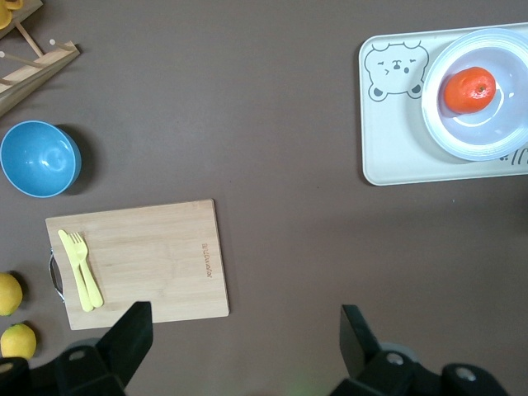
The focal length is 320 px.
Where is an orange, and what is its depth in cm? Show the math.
Location: (470, 90)
Edges: (469, 68), (469, 112)
Size in pixels = 112 - 68 = 44 px
Physical size ≈ 7.4 cm
Depth = focal length · physical size / size in pixels = 320 · 7.4 / 44 = 53.8 cm
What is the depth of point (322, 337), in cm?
66.0
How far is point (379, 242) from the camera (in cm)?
62.5
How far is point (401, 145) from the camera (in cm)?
59.5
